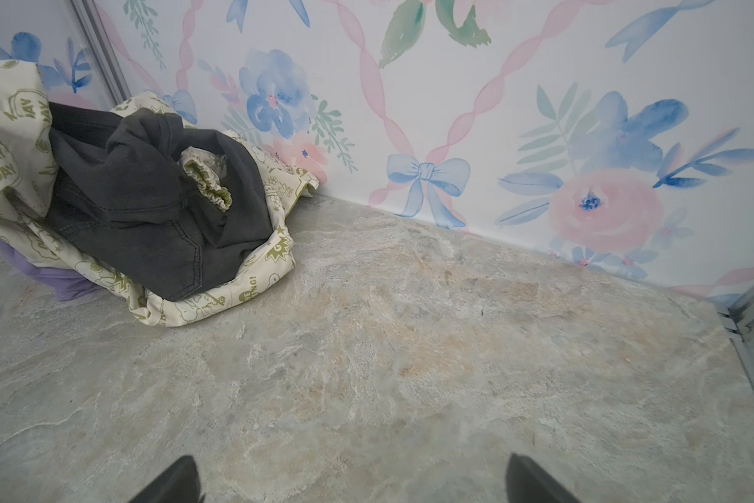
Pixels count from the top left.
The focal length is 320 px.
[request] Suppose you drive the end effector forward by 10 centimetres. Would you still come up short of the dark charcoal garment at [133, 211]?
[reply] Yes.
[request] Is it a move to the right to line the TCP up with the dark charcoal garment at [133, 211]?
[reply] No.
